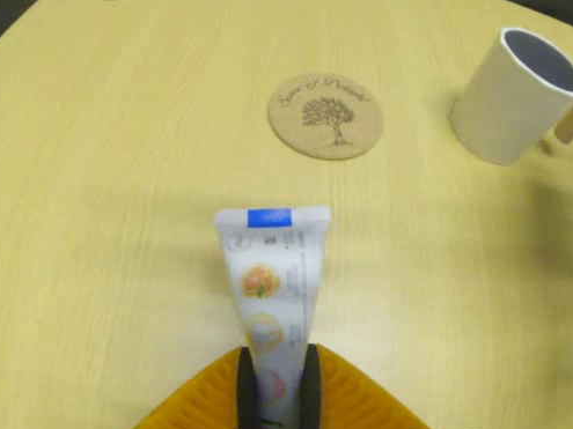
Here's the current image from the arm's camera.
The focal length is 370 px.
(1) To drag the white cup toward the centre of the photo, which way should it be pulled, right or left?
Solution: left
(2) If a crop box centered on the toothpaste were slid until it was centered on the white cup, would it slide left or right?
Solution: right
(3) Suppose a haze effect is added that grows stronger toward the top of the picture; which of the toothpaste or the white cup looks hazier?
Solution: the white cup
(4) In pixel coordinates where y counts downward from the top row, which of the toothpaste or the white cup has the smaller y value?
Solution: the white cup
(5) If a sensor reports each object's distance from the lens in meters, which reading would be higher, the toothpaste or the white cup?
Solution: the white cup
